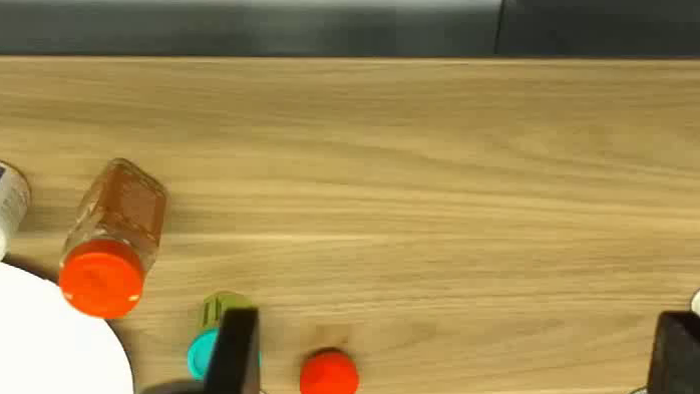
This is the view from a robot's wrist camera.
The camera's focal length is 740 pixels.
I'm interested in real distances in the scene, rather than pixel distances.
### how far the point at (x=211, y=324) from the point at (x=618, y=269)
Around 0.306 meters.

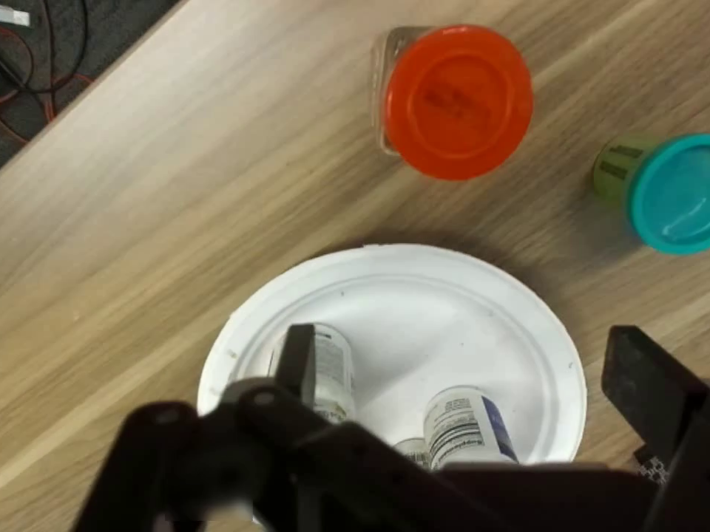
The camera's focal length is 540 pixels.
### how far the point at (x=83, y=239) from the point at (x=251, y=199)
Around 0.090 meters.

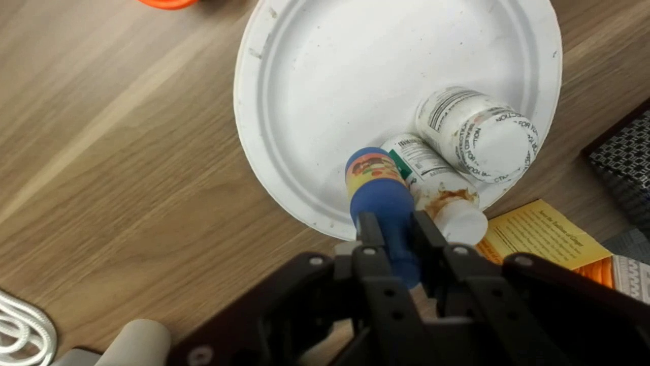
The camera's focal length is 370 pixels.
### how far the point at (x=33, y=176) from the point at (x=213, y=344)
Around 0.278 meters.

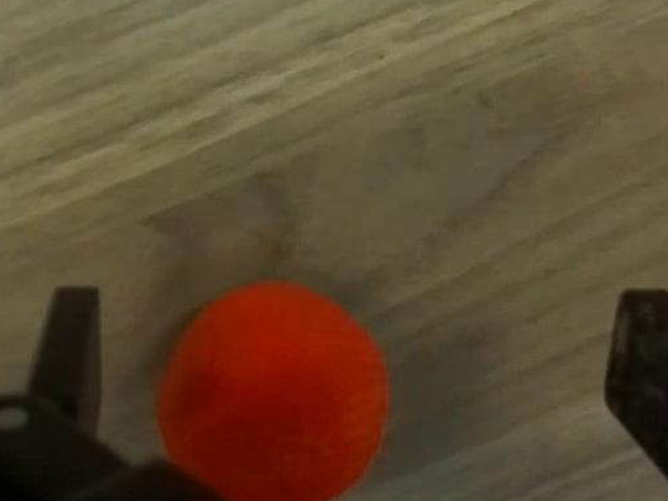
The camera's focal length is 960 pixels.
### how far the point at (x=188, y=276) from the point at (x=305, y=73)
Around 0.049 meters.

